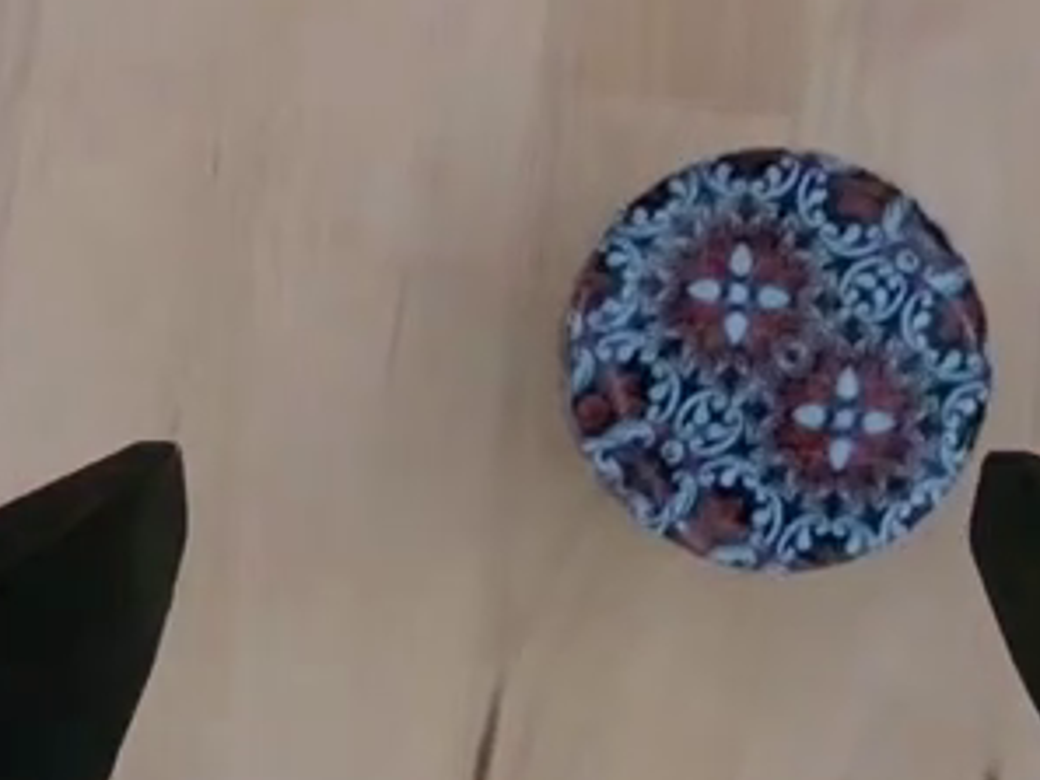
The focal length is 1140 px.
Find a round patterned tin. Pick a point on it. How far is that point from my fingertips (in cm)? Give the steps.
Where the fingertips would meet: at (574, 498), depth ≈ 11.0 cm
Round patterned tin: at (775, 316), depth ≈ 16.4 cm
Ahead = object depth - fingertip depth = 16.4 - 11.0 = 5.4 cm
Right of the fingertips ≈ 3.4 cm
Down from the fingertips ≈ -1.7 cm
Total distance = √(ahead² + right² + down²) = √(5.4² + 3.4² + (-1.7)²) = 6.6 cm
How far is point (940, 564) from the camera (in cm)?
20.2
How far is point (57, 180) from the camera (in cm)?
21.3
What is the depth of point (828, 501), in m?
0.16
